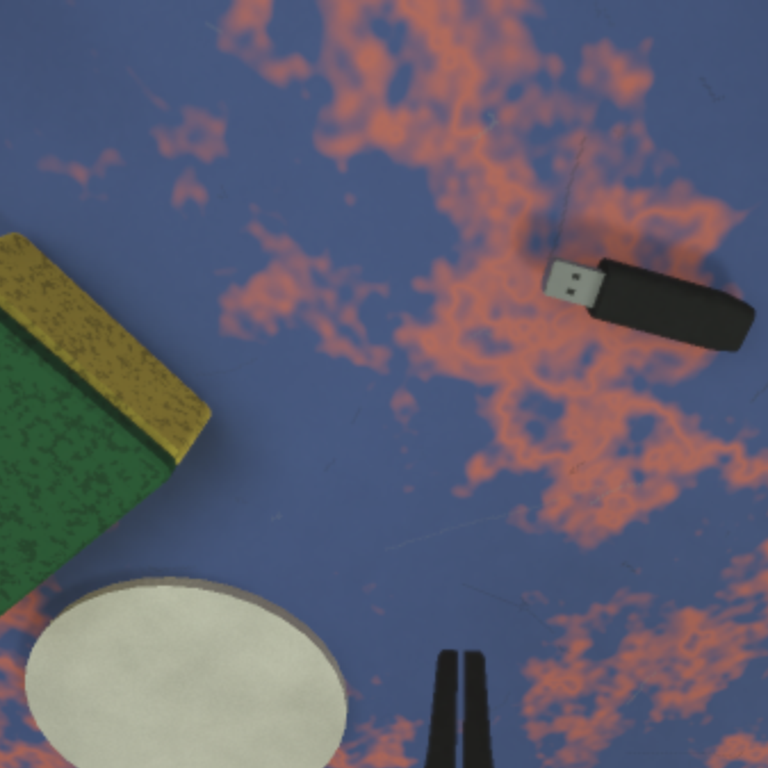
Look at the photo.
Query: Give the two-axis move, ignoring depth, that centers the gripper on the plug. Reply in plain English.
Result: To aim the arm at the plug, jog it 4.2 cm right and 3.6 cm up.
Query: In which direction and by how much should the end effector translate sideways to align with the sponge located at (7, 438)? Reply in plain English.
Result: Centering the tool tip on the sponge located at (7, 438) calls for a sideways translation of 9.4 cm left.
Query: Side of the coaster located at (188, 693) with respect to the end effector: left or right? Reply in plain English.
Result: Horizontally, the coaster is offset from the gripper to the left.
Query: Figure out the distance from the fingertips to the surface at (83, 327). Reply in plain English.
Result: The straight-line distance between the gripper tips and the surface at (83, 327) is 11.0 cm.
